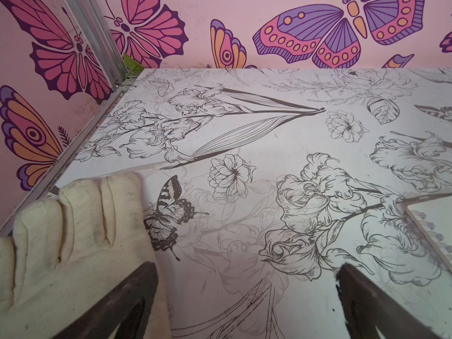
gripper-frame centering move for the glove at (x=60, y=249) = 5.9 inches to the left / 1.4 inches down
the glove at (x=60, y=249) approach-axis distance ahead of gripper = 1.8 inches
